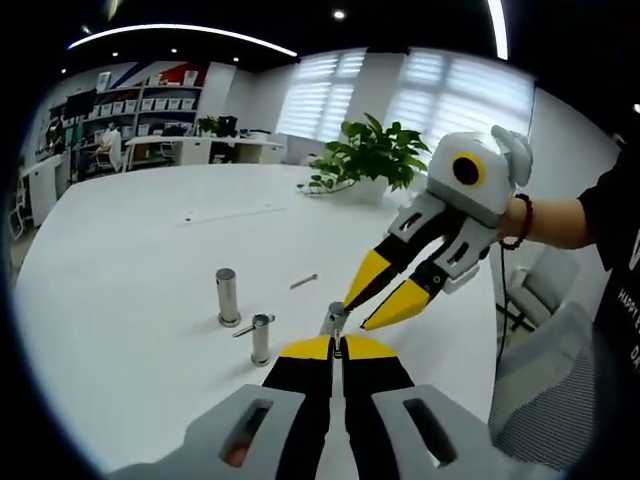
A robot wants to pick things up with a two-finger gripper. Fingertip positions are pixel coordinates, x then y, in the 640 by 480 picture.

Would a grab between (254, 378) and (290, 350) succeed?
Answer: No

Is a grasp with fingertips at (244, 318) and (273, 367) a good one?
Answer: Yes

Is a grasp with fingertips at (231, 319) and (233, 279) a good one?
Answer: Yes

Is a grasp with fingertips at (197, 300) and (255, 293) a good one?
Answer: Yes

